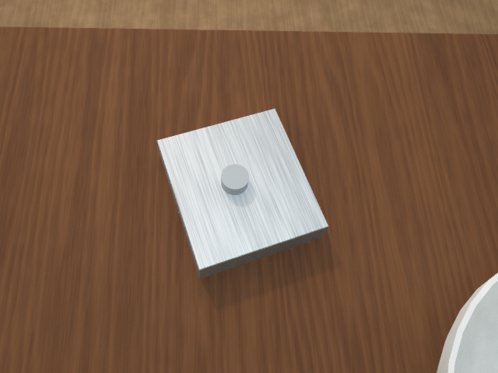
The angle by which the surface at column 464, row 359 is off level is 41 deg.
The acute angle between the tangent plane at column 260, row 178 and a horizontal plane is 0 deg.
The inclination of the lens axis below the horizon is 65 deg.
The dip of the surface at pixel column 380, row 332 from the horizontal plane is 0 deg.
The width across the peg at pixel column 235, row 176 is 0.02m.
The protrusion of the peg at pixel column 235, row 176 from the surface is 0.01m.
